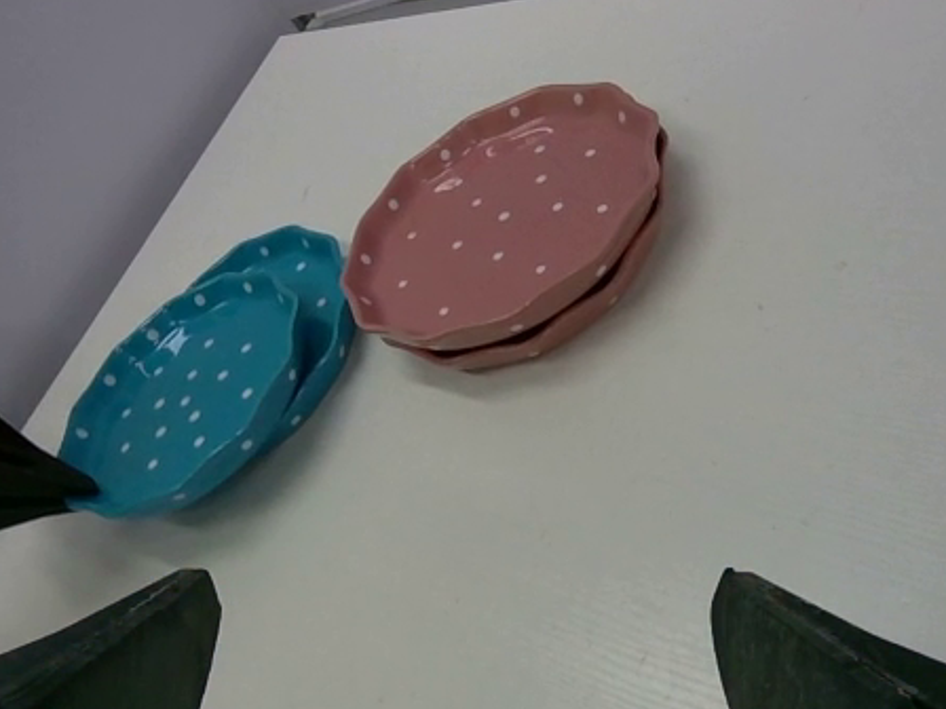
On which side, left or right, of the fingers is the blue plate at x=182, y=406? Left.
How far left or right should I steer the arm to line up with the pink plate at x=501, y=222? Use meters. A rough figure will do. 0.02 meters to the right.
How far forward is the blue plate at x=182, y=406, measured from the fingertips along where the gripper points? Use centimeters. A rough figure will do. 31 centimeters.
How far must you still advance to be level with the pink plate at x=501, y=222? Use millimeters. 332 millimeters.
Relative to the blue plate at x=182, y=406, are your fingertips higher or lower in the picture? Lower.
